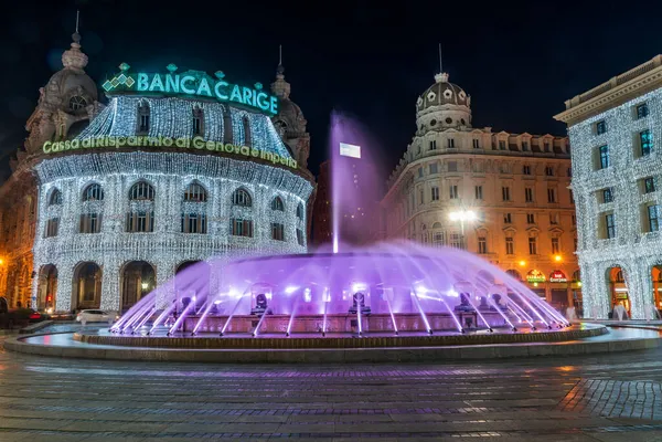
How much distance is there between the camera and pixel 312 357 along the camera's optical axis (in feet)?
47.0

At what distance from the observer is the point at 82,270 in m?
54.9

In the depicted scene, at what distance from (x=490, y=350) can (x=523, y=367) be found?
1596 mm

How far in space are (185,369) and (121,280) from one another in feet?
132

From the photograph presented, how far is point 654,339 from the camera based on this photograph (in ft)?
58.0

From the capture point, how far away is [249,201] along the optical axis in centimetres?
5675

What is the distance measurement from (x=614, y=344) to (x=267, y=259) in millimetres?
13898

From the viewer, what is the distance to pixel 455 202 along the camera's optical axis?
225 feet

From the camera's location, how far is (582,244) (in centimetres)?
4628

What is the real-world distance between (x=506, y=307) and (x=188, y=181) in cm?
3713

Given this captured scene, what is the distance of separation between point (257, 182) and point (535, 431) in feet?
168

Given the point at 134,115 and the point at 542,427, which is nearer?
the point at 542,427

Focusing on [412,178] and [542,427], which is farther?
[412,178]

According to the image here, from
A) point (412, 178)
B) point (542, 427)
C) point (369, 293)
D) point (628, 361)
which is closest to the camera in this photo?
point (542, 427)

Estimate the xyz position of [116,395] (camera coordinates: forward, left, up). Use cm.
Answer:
(998, 386, -312)

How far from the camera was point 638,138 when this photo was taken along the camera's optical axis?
41.2 m

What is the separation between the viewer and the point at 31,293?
5338 cm

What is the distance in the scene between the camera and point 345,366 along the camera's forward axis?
1373 centimetres

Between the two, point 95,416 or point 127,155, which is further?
point 127,155

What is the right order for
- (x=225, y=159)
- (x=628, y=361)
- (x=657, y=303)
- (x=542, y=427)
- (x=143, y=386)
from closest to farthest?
(x=542, y=427), (x=143, y=386), (x=628, y=361), (x=657, y=303), (x=225, y=159)

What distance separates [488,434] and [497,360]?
7699 mm

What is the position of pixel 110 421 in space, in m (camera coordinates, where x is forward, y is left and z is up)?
(7.87, 3.12, -2.84)

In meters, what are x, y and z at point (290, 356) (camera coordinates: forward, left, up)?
(14.41, 1.05, -3.51)
